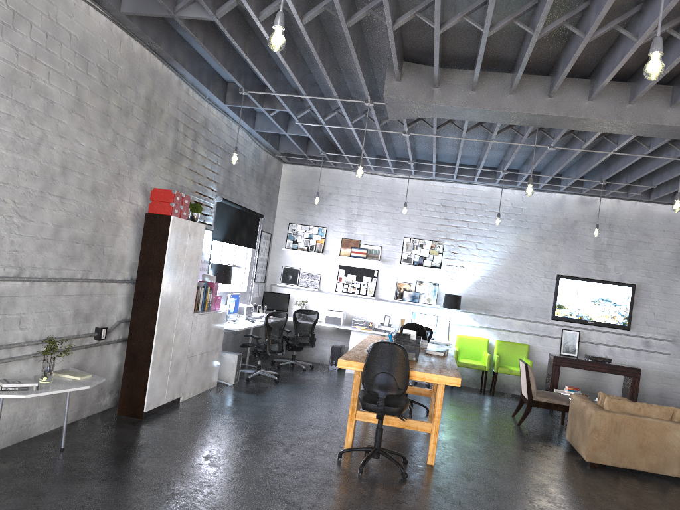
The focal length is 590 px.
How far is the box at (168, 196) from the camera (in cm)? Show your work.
Edges: (150, 194), (182, 198)
Actual size ~ 32.7 cm
Apparent size = sqrt((182 - 150)**2 + (198 - 194)**2) = 32 px
Distance = focal length * actual size / apparent size = 590 * 32.7 / 32 = 602.9 cm
